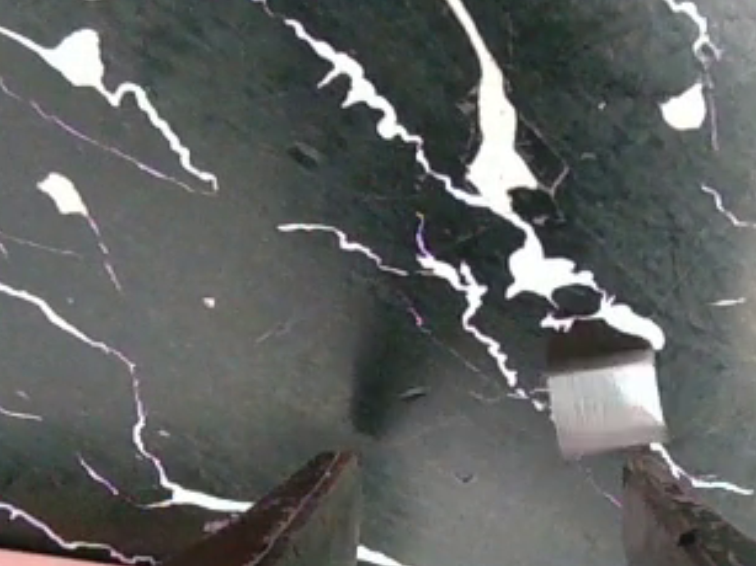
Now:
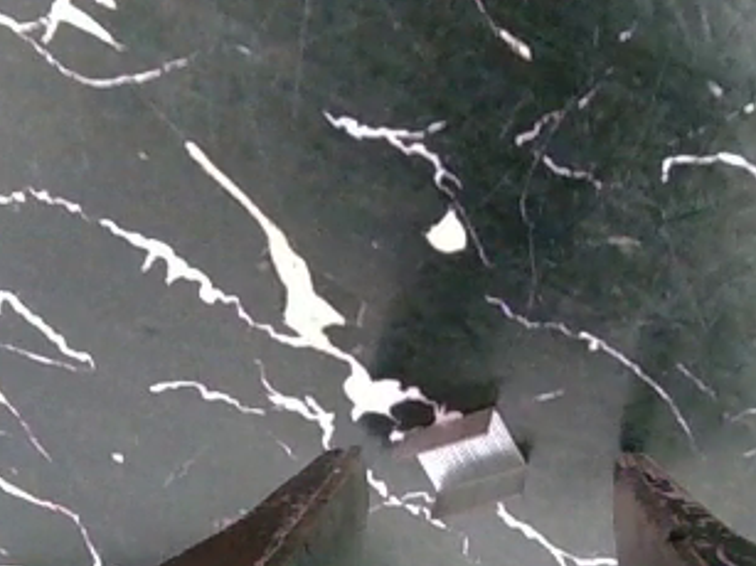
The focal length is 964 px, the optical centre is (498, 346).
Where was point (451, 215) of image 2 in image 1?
[697, 88]
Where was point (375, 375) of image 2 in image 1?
[550, 251]
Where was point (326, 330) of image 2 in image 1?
[511, 193]
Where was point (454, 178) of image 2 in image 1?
[714, 48]
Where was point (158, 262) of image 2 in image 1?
[340, 80]
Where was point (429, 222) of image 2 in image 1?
[671, 92]
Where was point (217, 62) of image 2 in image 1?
out of view
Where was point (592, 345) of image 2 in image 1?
out of view
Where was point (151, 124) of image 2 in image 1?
out of view
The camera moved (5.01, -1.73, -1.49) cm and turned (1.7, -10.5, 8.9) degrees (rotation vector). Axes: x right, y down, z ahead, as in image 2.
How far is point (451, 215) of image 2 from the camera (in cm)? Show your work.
In image 1: (697, 88)
Lens distortion: small
Without the rotation = (697, 88) rotated by (-1.7, 10.5, -8.9) degrees = (844, 63)
Shift in x = 844 - 451 = 393 px
Pixels from centre = 844 - 498 = 346 px
Depth = (focal length * move right - pixels from centre * move ahead) / shift = (964 * 5.01 - 346 * (-1.49)) / 393 = (4829.64 - (-515.54)) / 393 = 5345.18 / 393 = 13.6 cm
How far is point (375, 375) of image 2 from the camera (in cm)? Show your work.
In image 1: (550, 251)
Lens distortion: small
Without the rotation = (550, 251) rotated by (-1.7, 10.5, -8.9) degrees = (716, 257)
Shift in x = 716 - 375 = 341 px
Pixels from centre = 716 - 498 = 218 px
Depth = (focal length * move right - pixels from centre * move ahead) / shift = (964 * 5.01 - 218 * (-1.49)) / 341 = (4829.64 - (-324.82)) / 341 = 5154.46 / 341 = 15.1 cm
